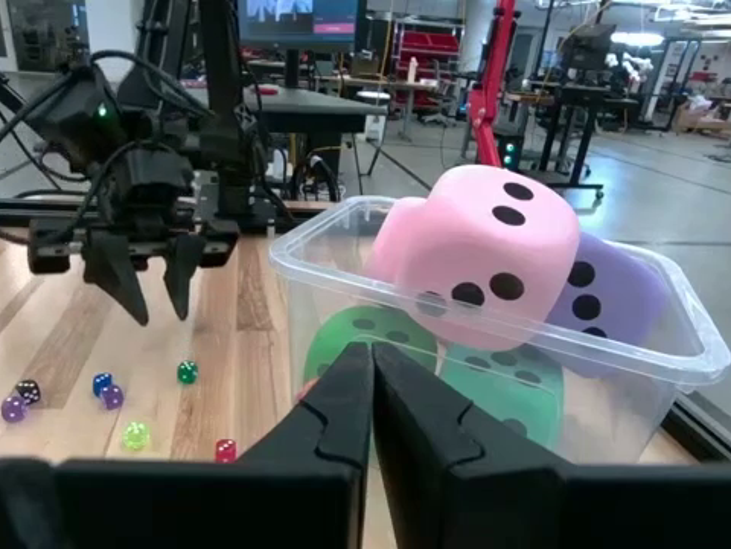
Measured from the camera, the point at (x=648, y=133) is 227.4 in away.
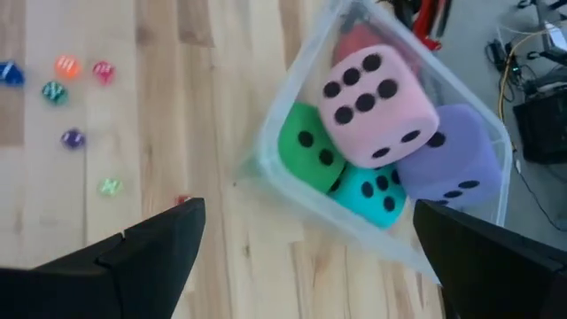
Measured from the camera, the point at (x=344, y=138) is 9.4 in away.
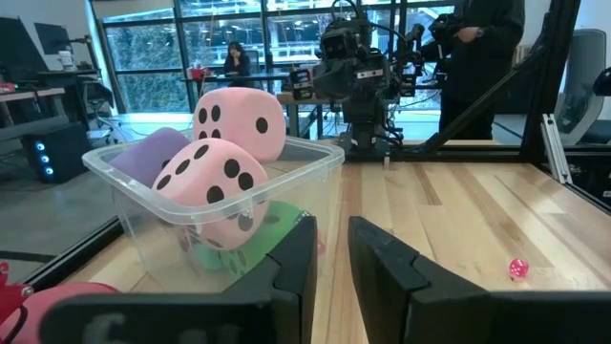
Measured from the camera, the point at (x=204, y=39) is 167.1 in away.
